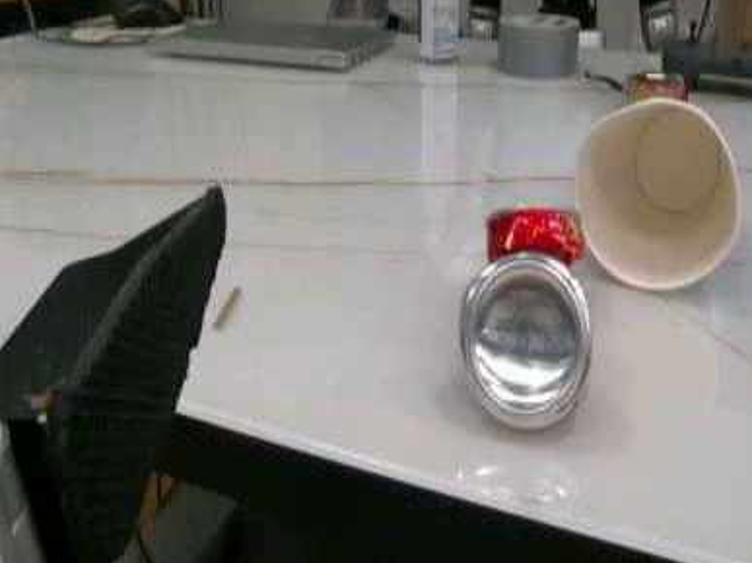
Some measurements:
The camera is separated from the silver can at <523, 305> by 27 centimetres.
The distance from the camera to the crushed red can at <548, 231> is 34 centimetres.
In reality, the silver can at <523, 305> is 5 centimetres wide.
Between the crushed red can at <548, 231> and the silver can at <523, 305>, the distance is 7 centimetres.
